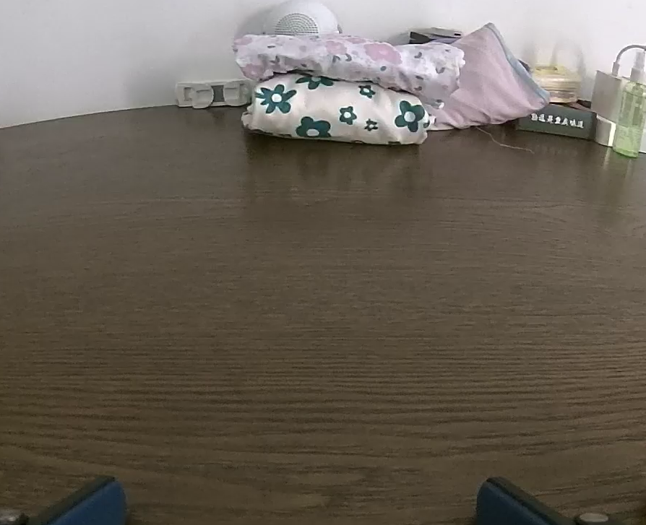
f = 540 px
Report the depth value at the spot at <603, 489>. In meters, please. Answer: 0.151 meters from the camera.
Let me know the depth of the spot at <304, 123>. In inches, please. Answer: It's roughly 17.4 inches from the lens.
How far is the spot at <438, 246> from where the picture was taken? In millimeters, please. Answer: Roughly 299 millimeters.
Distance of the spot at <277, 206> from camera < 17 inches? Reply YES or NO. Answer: YES
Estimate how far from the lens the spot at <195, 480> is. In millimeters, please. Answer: The depth is 153 millimeters.
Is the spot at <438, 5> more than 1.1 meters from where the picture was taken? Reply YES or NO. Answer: NO
